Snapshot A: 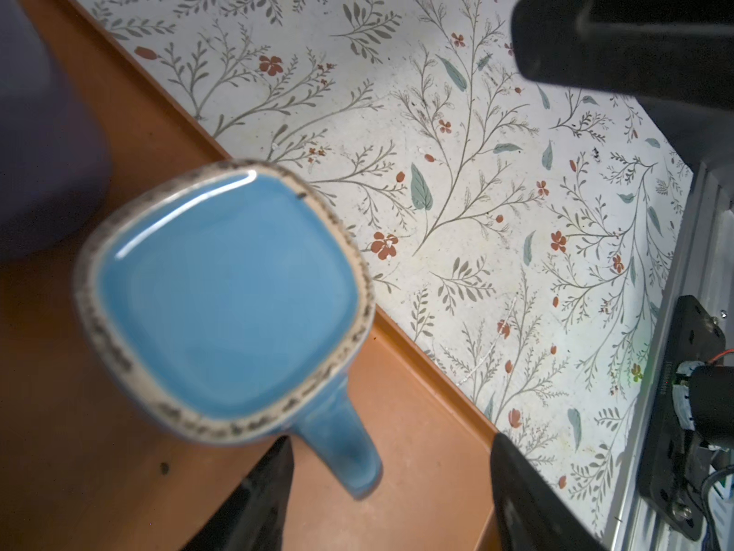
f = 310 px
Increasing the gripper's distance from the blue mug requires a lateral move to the right.
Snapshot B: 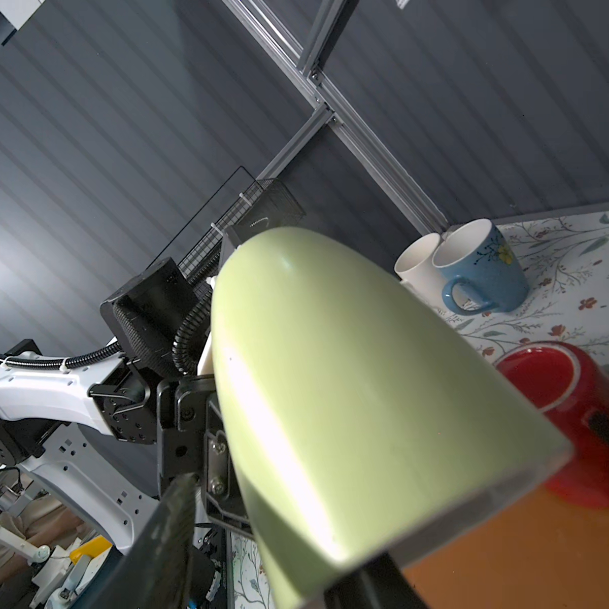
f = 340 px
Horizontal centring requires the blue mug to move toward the left.
